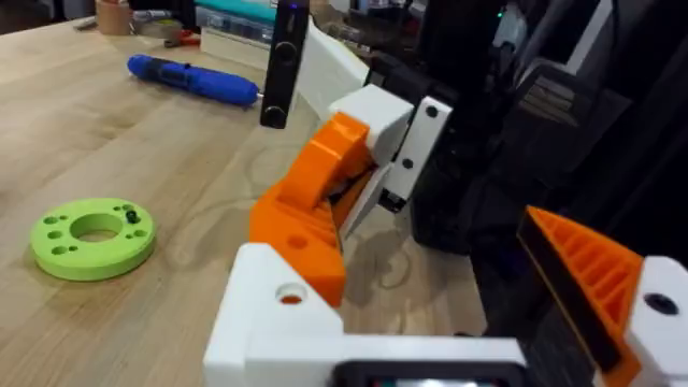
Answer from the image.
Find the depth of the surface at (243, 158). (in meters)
0.507 meters
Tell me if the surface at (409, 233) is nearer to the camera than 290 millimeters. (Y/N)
N
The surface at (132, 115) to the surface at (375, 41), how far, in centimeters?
124.7 centimeters
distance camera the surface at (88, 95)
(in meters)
0.542 meters
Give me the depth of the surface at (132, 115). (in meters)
0.527 meters
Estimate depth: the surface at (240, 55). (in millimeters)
821 millimeters
